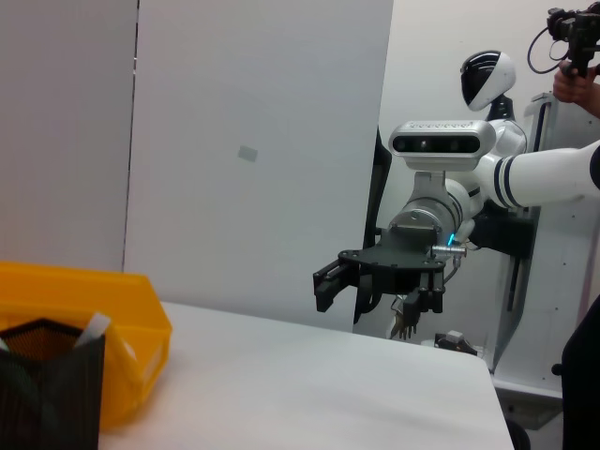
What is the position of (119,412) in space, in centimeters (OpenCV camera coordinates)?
(-16.2, 17.2, 53.6)

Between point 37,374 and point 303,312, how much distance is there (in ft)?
1.854

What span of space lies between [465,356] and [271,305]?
12.45 inches

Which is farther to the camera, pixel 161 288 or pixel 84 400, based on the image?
pixel 161 288

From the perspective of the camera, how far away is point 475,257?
2.500 m

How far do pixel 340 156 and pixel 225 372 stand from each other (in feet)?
1.273

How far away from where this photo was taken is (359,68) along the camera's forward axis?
0.880m

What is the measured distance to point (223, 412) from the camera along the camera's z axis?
0.602 m

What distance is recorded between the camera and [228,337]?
2.697ft

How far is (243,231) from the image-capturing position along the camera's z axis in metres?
0.943

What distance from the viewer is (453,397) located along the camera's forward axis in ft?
2.284

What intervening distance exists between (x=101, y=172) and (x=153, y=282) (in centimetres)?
21.4

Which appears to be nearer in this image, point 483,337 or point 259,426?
point 259,426

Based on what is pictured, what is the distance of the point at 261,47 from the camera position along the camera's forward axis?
0.895m

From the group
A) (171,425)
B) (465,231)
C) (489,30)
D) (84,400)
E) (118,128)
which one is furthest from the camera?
(489,30)

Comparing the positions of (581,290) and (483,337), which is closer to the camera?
(581,290)

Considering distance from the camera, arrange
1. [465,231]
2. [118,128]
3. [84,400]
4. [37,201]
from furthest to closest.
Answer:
1. [465,231]
2. [118,128]
3. [37,201]
4. [84,400]

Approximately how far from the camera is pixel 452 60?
2481 millimetres

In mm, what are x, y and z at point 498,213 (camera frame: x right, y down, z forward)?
(718, -51, 2016)

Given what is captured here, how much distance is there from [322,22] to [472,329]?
1955mm

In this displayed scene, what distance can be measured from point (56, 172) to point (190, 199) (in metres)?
0.236

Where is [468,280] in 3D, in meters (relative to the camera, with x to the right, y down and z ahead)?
(0.767, 0.234, 2.519)

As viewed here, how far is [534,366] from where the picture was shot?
200.7cm
